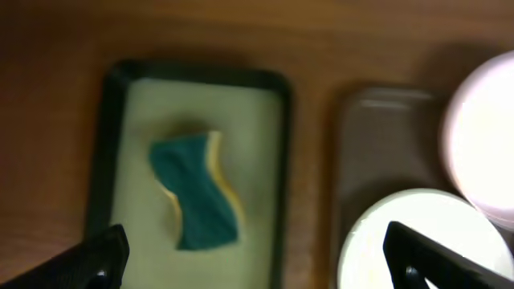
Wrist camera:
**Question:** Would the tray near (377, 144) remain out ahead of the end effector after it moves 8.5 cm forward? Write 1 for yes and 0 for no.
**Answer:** 1

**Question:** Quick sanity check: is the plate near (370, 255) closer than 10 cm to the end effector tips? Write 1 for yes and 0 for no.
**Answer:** 0

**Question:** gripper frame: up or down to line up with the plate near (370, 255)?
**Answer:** Down

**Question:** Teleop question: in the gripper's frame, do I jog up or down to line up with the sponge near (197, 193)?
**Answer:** Down

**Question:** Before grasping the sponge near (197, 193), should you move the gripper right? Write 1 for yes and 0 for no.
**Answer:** 0

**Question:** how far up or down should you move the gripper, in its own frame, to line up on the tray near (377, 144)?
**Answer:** Down 6 cm

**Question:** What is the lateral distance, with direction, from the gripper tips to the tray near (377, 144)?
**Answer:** Right 14 cm

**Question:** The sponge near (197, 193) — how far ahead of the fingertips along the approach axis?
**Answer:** About 14 cm

